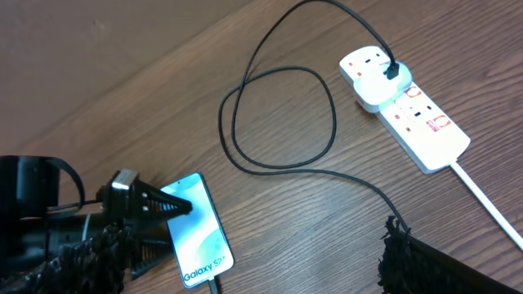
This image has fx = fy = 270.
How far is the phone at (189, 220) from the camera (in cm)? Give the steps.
Actual span ≈ 16.1 cm
Edges: (175, 181), (211, 278)
Span in pixels = √((211 − 175)² + (278 − 181)²) = 103 px
Depth = focal length × actual span / span in pixels = 270 × 16.1 / 103 = 42.2 cm
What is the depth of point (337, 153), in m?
0.39
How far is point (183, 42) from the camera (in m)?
0.57
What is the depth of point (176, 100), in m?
0.52
